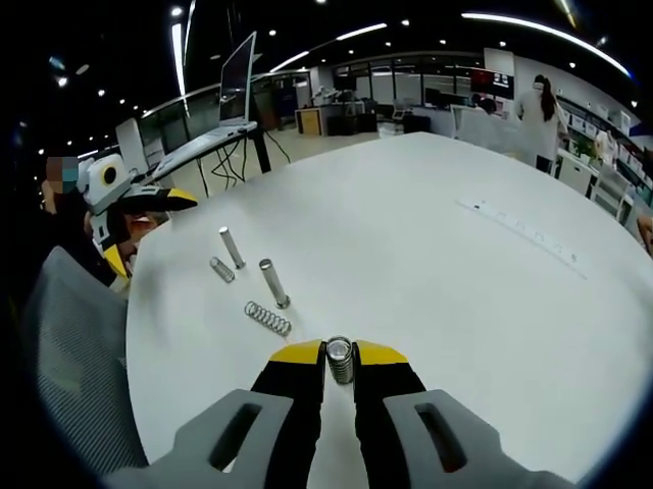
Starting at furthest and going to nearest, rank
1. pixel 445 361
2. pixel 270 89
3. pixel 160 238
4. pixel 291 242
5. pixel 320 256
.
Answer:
pixel 270 89
pixel 160 238
pixel 291 242
pixel 320 256
pixel 445 361

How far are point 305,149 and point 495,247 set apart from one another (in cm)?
391.4

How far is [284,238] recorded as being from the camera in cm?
30.7

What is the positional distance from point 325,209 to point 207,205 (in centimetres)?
31.2

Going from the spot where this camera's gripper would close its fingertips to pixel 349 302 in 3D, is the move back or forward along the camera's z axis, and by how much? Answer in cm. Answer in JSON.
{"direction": "forward", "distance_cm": 8.7}

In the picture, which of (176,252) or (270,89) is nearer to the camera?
(176,252)

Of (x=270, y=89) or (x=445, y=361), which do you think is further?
(x=270, y=89)

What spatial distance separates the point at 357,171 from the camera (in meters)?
0.489

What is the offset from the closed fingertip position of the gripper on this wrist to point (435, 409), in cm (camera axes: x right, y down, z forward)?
(2.7, -1.2, -7.7)

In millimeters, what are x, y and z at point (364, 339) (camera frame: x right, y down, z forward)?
(26, 80, 178)

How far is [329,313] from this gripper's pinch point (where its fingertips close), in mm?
79

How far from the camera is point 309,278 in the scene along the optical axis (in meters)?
0.242

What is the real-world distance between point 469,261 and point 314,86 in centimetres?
643.6

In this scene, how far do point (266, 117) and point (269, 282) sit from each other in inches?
249.69

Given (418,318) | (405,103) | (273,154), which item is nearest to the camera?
(418,318)

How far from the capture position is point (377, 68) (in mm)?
4111

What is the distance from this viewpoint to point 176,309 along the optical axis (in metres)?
0.217

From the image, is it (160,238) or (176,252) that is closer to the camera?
(176,252)

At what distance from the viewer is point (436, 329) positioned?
0.570ft

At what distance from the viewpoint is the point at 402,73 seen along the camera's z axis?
3854mm

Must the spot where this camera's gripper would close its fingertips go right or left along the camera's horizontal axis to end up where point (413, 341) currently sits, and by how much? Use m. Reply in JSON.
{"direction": "right", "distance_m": 0.065}

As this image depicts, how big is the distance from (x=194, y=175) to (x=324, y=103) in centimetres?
350.2

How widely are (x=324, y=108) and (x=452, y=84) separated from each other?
121.38 inches

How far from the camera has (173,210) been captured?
0.244 meters

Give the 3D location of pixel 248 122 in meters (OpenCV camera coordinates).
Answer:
(-0.197, -0.288, 0.402)

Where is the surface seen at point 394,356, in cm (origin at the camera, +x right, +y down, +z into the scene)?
(2.7, 4.8, 8.6)

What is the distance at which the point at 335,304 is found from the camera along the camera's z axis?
0.211 meters
